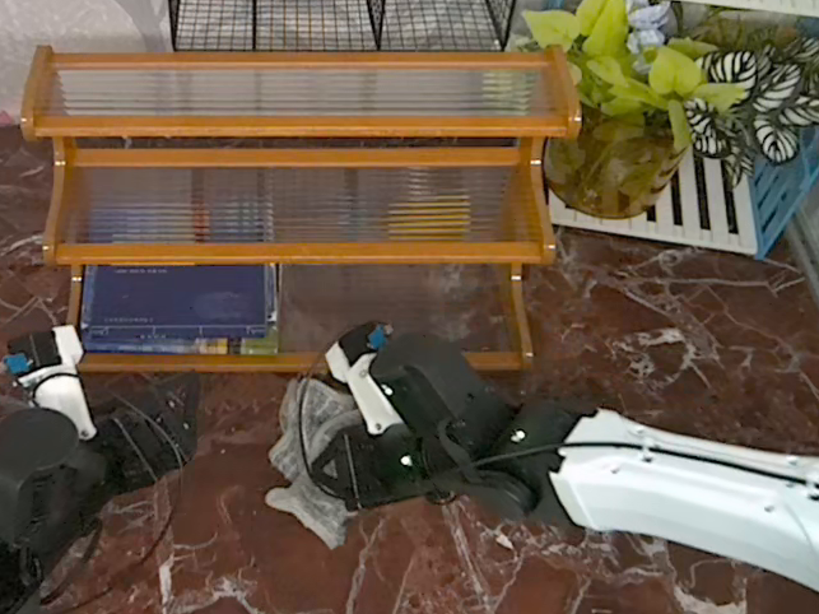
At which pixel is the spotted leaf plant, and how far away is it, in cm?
(783, 99), 90.0 cm
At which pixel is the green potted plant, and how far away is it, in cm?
(634, 94), 92.5 cm
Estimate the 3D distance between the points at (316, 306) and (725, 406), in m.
0.441
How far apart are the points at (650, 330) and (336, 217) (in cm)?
37.3
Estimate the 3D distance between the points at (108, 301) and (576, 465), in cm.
56.4
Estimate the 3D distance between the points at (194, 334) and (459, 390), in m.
0.388
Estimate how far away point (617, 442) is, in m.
0.588
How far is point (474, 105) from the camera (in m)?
1.035
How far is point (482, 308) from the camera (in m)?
1.049
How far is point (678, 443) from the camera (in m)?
0.564
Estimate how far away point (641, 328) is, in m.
1.038
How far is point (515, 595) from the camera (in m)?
0.852
